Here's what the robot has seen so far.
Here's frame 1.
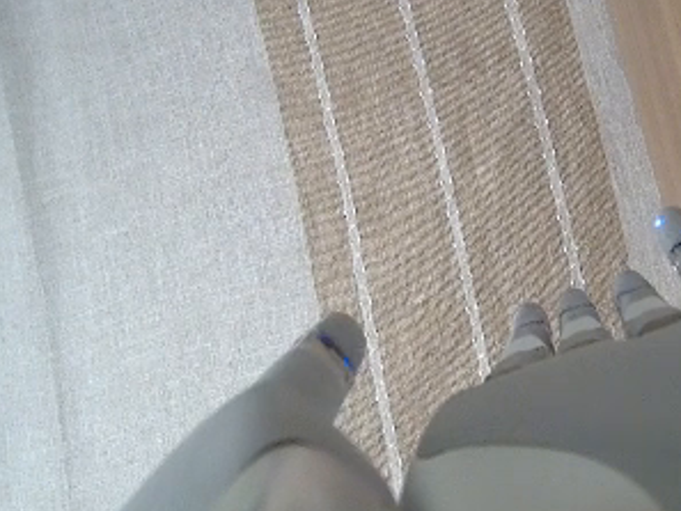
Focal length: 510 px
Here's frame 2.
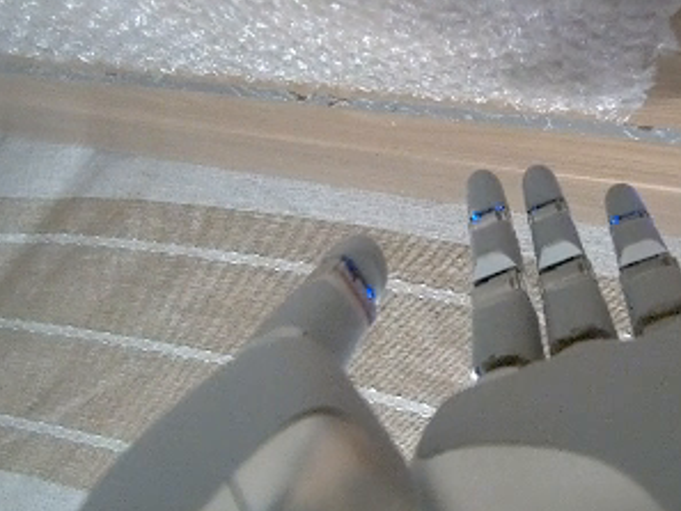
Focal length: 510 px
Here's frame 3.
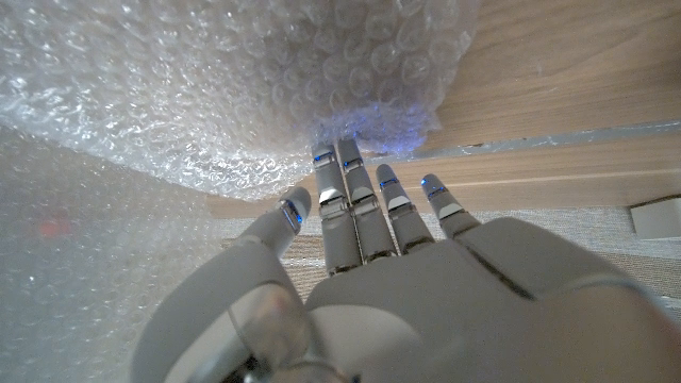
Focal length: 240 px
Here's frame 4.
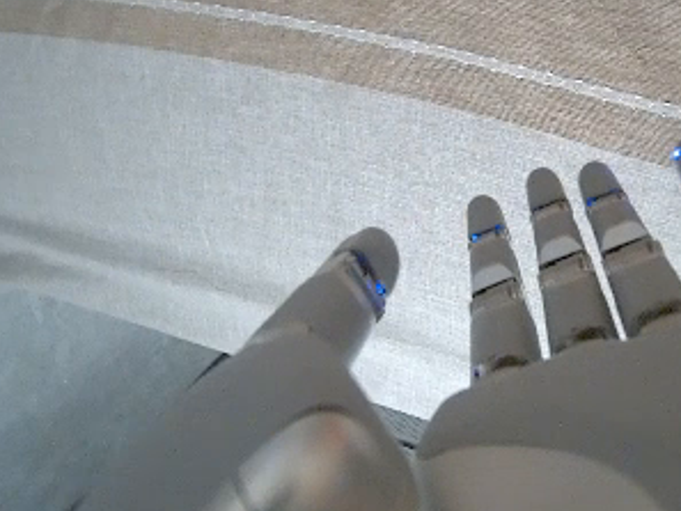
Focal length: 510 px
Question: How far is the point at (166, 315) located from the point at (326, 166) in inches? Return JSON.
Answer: {"result_in": 17.0}

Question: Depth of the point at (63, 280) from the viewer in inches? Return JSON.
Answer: {"result_in": 40.9}

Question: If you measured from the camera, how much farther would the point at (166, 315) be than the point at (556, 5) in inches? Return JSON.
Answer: {"result_in": 20.1}

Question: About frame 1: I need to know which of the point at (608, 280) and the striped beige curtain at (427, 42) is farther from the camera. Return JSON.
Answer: {"result": "striped beige curtain at (427, 42)"}

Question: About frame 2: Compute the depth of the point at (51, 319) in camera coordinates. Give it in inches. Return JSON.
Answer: {"result_in": 31.6}

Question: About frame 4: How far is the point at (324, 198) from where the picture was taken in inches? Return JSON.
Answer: {"result_in": 27.1}

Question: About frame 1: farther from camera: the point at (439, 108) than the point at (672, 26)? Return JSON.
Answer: {"result": true}

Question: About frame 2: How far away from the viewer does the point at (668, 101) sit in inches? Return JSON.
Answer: {"result_in": 7.2}

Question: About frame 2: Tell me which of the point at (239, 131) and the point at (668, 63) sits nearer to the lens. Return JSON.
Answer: {"result": "point at (668, 63)"}

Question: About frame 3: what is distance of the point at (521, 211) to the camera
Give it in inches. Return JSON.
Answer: {"result_in": 15.5}

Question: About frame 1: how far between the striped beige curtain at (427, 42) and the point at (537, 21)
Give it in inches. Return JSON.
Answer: {"result_in": 4.6}

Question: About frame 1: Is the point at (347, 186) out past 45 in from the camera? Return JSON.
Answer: {"result": false}

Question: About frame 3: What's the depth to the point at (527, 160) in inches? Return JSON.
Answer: {"result_in": 8.0}

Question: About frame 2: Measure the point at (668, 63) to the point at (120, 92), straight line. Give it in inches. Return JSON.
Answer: {"result_in": 15.5}

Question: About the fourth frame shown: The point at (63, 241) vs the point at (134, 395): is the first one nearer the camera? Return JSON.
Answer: {"result": true}

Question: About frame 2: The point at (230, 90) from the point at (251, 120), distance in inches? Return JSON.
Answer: {"result_in": 2.3}

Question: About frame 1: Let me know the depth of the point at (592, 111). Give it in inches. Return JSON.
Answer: {"result_in": 17.7}

